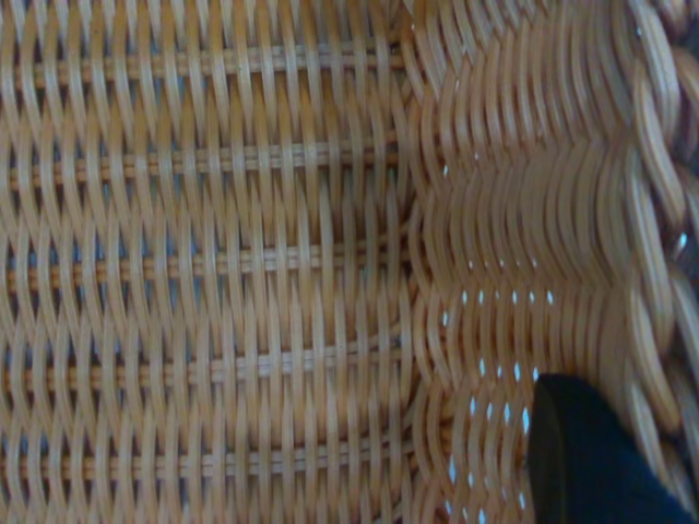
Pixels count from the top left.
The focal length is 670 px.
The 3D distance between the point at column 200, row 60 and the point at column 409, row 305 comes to 0.077 meters.
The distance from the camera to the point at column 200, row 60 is 0.160 meters.
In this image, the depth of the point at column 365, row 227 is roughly 0.162 meters.
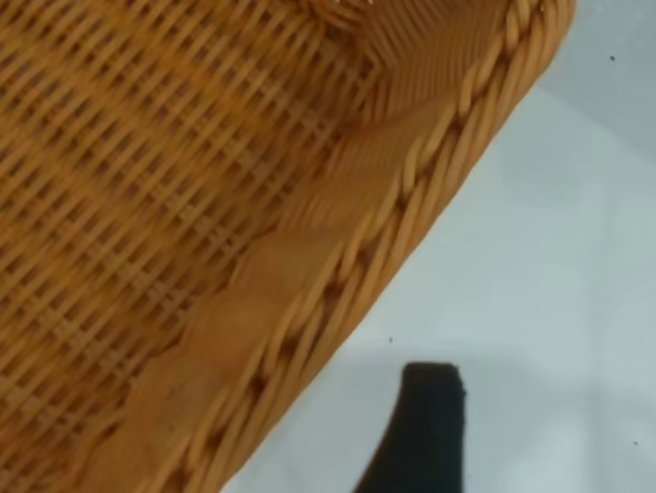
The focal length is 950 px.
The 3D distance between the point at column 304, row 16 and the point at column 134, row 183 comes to 0.073 meters.
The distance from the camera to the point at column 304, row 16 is 0.295 meters.
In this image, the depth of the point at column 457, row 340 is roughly 0.289 meters.
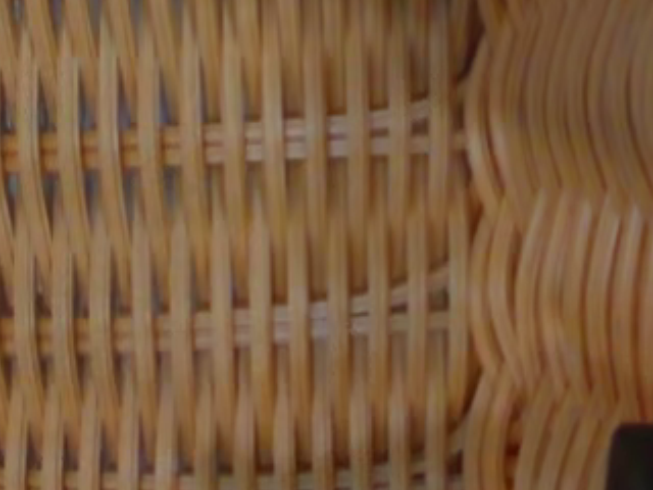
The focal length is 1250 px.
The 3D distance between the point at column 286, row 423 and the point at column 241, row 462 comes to 0.009 meters.
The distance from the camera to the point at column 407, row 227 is 0.163 meters.
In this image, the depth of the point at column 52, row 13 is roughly 0.166 meters.
